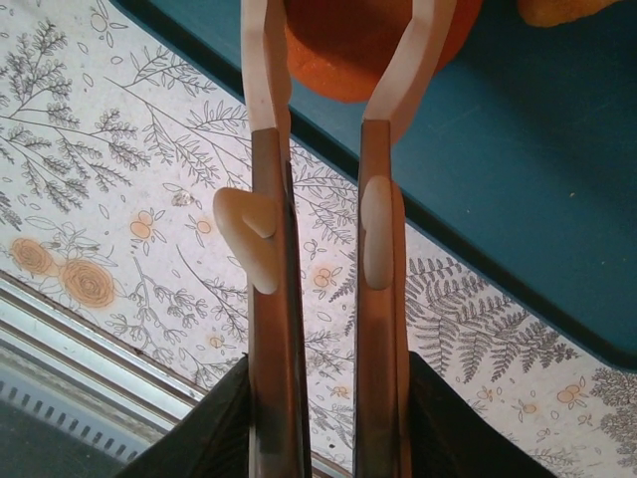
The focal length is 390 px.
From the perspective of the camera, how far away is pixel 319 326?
0.835ft

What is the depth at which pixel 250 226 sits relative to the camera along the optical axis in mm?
80

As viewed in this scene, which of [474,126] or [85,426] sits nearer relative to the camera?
[474,126]

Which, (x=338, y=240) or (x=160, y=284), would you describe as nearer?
(x=338, y=240)

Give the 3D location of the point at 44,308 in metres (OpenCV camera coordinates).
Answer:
(-0.198, 0.047, 0.276)

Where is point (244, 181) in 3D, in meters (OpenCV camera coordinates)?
(-0.042, -0.034, 0.217)

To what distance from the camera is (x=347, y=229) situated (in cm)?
22.2

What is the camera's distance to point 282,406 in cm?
7.5

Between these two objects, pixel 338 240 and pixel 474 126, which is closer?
pixel 474 126

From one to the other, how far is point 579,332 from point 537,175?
0.331 feet

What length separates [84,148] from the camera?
0.220 meters

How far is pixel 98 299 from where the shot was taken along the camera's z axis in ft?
0.884

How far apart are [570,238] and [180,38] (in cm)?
22.1

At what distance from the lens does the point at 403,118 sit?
0.098 meters

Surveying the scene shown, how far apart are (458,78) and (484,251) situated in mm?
92

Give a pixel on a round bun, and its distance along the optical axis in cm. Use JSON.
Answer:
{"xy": [333, 80], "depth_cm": 14.7}

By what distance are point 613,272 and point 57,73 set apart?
0.316 meters

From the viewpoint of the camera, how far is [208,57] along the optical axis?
18.5 cm
